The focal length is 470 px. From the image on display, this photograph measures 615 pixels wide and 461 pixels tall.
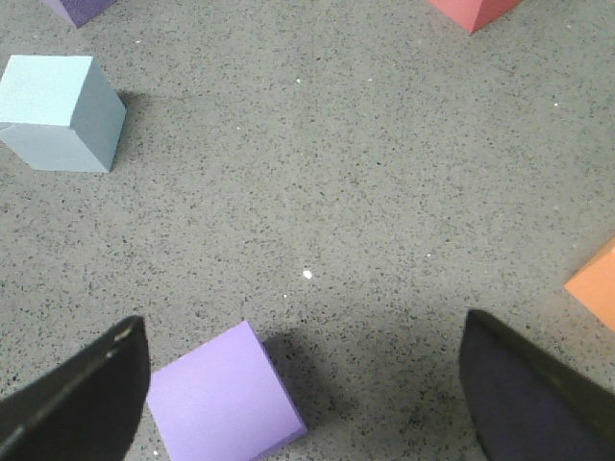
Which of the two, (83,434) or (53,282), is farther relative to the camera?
(53,282)

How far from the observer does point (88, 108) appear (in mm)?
330

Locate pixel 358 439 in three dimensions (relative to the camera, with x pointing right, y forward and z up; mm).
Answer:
(32, 275, -127)

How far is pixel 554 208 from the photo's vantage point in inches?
13.09

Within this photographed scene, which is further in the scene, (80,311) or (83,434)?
(80,311)

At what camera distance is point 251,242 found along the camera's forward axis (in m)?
0.33

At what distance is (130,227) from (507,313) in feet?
0.86

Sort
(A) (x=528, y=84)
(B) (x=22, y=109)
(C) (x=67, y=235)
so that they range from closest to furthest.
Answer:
(B) (x=22, y=109) → (C) (x=67, y=235) → (A) (x=528, y=84)

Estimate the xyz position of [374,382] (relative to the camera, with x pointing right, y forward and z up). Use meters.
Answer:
(0.042, 0.288, -0.099)

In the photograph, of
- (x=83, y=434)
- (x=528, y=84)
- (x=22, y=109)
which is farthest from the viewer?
(x=528, y=84)

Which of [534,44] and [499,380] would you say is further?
[534,44]

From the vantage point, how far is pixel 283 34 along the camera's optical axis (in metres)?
0.42

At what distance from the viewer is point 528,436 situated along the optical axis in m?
0.09

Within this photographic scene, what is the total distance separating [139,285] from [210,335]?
0.203ft

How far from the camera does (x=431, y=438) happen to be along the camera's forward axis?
274 mm

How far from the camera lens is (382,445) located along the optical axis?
0.27 metres

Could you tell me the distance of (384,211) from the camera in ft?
1.11

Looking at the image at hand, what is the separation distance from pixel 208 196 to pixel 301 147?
0.08 m

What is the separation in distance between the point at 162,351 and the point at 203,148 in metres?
0.15

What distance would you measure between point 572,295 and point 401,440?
0.14 m

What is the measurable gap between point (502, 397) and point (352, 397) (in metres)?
0.20

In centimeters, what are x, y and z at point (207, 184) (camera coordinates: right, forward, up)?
(-7.3, 35.4, 2.6)

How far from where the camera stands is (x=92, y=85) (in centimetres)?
33.3
